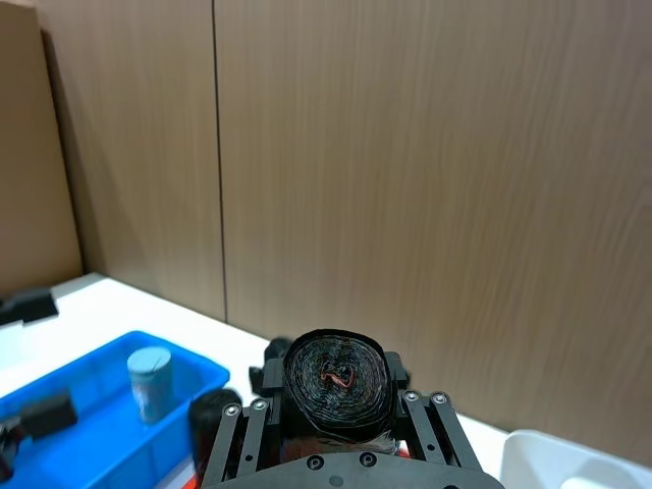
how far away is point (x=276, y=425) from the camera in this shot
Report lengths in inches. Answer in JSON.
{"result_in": 5.2}
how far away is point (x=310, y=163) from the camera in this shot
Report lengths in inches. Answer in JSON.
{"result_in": 21.2}
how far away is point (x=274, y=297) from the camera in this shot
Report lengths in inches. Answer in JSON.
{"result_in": 25.2}
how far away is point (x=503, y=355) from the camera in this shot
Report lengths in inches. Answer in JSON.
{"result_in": 19.0}
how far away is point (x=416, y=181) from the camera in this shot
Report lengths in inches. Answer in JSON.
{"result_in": 18.7}
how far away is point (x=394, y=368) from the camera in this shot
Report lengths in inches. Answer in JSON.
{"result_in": 5.7}
